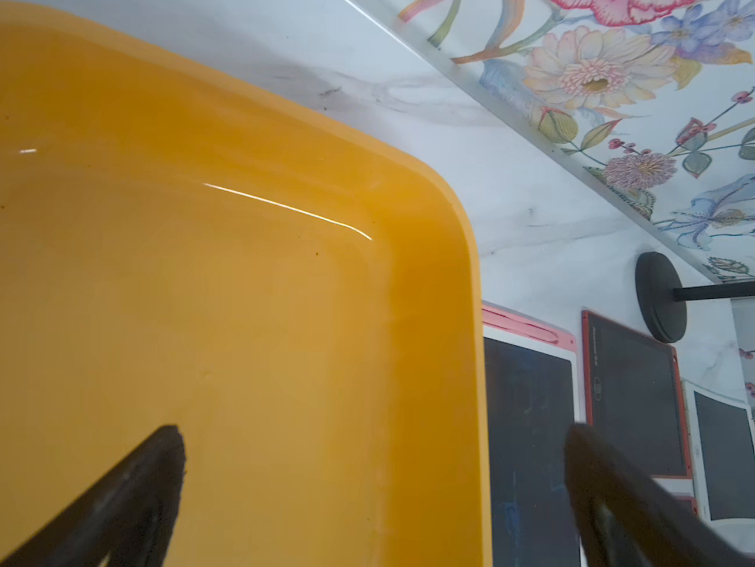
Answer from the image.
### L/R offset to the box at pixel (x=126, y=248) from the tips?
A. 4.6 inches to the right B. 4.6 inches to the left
B

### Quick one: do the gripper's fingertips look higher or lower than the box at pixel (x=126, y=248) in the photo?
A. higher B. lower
B

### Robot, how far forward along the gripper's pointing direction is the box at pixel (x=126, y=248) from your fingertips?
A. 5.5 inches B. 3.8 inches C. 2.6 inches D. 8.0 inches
B

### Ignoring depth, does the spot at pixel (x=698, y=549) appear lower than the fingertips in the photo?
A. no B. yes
B

